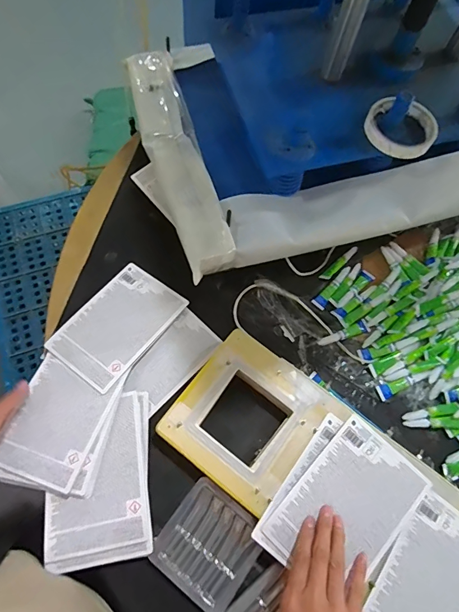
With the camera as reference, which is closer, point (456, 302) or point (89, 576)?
point (89, 576)

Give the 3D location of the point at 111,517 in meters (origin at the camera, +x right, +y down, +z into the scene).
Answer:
(-0.132, 0.236, 0.438)

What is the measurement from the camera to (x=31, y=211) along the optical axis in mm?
975

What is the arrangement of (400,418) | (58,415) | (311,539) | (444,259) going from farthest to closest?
(444,259)
(400,418)
(58,415)
(311,539)

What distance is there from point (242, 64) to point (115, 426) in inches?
20.73

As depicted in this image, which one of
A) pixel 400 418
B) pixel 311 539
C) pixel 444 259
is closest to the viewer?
pixel 311 539

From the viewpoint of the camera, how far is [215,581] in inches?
17.18

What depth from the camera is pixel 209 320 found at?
22.19 inches

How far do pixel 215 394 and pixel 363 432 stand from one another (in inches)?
7.16

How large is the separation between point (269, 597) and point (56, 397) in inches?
13.33

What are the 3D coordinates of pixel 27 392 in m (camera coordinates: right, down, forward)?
(-0.249, 0.106, 0.483)

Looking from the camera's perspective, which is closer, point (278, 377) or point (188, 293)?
point (278, 377)

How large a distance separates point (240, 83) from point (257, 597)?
644 millimetres

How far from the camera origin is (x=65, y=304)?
55.8 cm

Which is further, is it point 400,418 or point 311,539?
point 400,418

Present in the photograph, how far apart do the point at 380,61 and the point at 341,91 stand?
0.289ft

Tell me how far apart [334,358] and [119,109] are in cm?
142.5

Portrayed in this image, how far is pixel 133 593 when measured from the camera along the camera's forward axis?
0.443 meters

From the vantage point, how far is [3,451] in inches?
18.20

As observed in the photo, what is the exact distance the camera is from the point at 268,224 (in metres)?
0.529

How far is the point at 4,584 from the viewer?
37.0 centimetres

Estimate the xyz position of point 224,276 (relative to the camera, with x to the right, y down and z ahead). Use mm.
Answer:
(-8, -44, 587)

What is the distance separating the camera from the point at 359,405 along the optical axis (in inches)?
21.06
